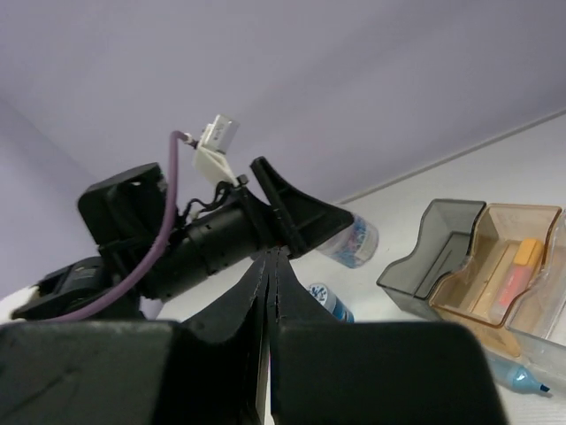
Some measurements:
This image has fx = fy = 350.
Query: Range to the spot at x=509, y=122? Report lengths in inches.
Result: approx. 24.4 in
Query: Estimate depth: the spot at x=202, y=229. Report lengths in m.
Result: approx. 0.313 m
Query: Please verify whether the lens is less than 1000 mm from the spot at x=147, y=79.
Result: yes
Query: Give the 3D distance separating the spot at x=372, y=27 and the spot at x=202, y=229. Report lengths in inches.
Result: approx. 18.4 in
